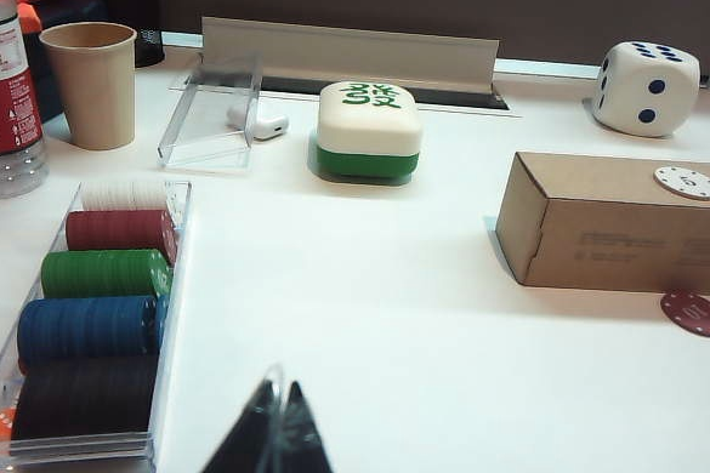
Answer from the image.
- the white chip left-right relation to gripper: right
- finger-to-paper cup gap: 16 inches
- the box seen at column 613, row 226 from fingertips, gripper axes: right: 7 inches, down: 4 inches and forward: 9 inches
